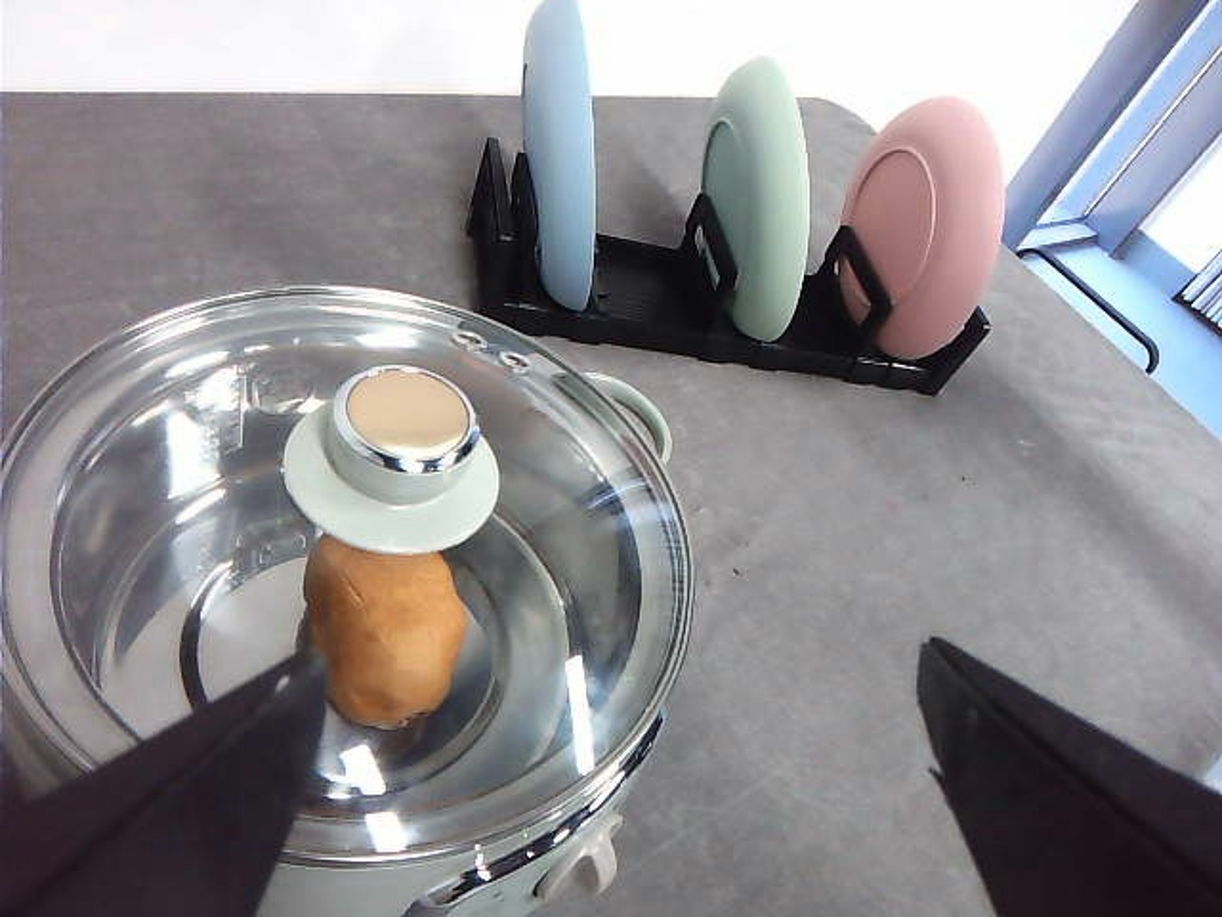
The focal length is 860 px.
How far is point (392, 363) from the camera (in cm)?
39.4
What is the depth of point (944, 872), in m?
0.461
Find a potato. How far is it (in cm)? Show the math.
Pixel: (384, 637)
Edge pixels: (309, 625), (460, 648)
Apparent size = √((460 - 309)² + (648 - 625)²) = 153 px
Physical size ≈ 6.1 cm
Depth = focal length × physical size / apparent size = 860 × 6.1 / 153 = 34.3 cm
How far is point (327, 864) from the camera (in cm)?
24.2
